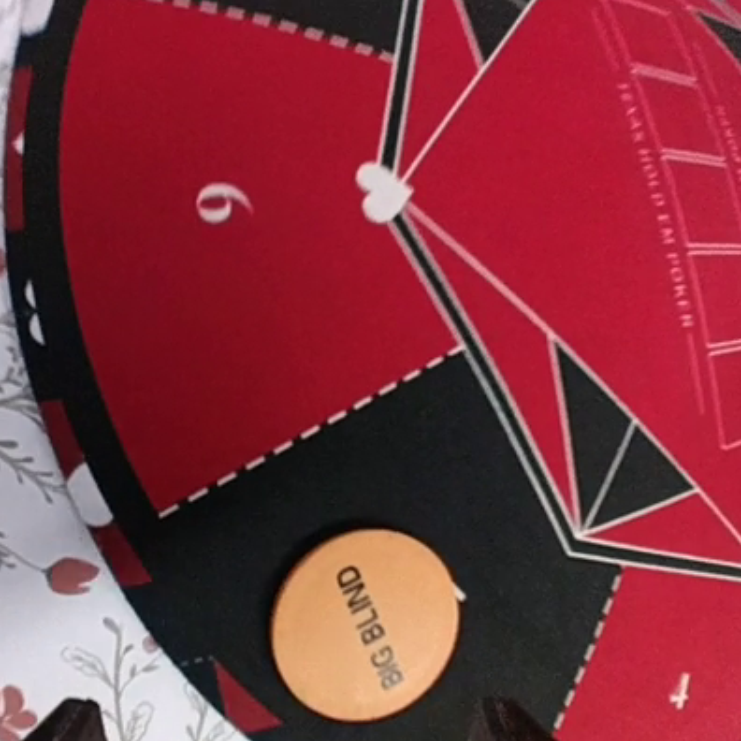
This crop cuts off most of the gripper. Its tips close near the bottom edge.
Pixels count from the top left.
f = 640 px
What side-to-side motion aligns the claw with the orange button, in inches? right by 0.7 in
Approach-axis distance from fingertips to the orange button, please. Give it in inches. 1.9 in
